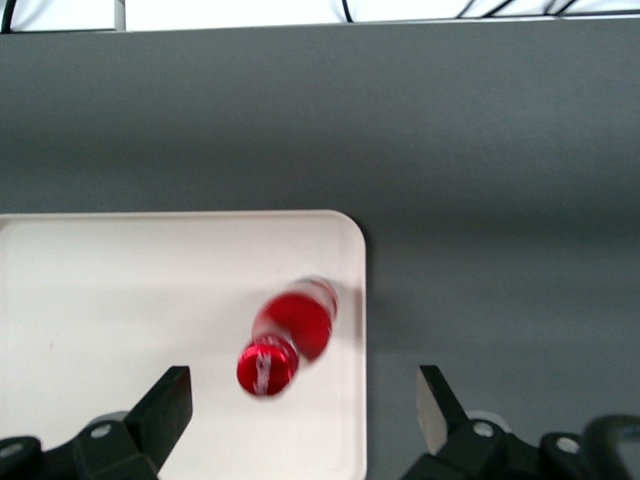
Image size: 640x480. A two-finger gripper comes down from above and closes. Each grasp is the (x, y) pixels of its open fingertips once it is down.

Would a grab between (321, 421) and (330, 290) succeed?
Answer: No

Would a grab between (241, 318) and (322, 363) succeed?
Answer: Yes

